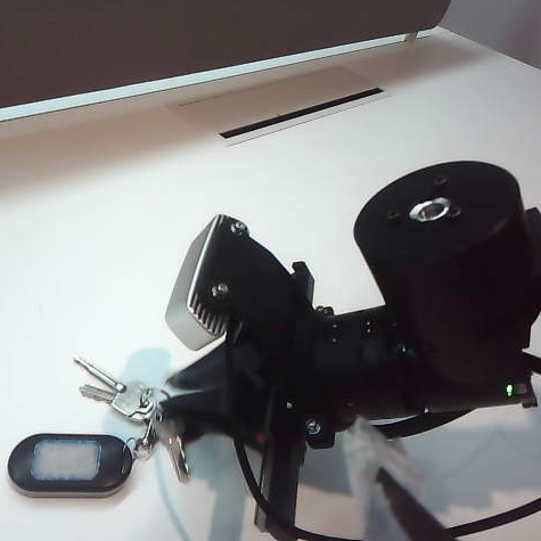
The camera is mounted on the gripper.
Is the fob at [50, 466] located at the right of the gripper, in this picture?
a: No b: Yes
=> a
Forward gap along the tool axis between gripper tips and the fob at [50, 466]?
a: 214 millimetres b: 55 millimetres c: 87 millimetres d: 136 millimetres
=> d
